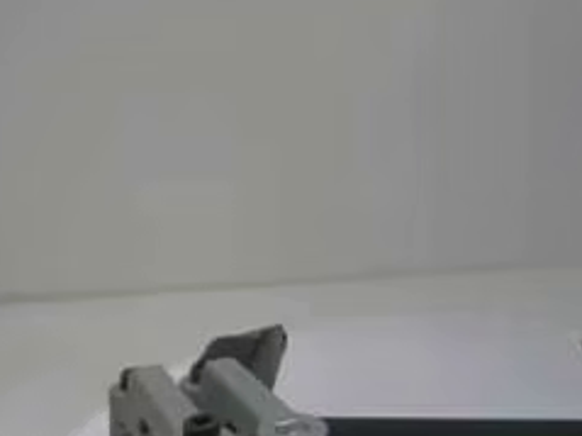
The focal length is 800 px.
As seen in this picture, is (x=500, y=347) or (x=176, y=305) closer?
(x=500, y=347)

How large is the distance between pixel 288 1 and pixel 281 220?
0.180 meters

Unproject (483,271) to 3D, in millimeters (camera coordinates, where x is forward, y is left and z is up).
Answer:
(669, -165, -46)

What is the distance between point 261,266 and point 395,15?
0.777 feet

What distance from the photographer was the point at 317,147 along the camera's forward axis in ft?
2.165

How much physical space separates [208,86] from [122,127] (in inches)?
3.06

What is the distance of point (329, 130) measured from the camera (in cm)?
65.6

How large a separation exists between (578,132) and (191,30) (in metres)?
0.329

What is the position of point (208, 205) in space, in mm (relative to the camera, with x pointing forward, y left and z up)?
(680, 66, 11)

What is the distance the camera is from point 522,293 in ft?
2.001

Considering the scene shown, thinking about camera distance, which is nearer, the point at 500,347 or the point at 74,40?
the point at 500,347

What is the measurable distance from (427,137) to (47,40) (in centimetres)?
31.5

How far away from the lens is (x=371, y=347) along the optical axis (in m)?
0.544

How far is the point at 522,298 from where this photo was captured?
604 millimetres

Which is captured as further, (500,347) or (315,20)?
(315,20)

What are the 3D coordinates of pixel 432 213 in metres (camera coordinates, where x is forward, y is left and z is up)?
(0.666, -0.120, 0.004)

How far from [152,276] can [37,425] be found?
22.4 centimetres

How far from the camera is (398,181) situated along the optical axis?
66.1 centimetres

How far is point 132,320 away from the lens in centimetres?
64.3

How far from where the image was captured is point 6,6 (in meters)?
0.656

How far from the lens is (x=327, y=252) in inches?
26.82
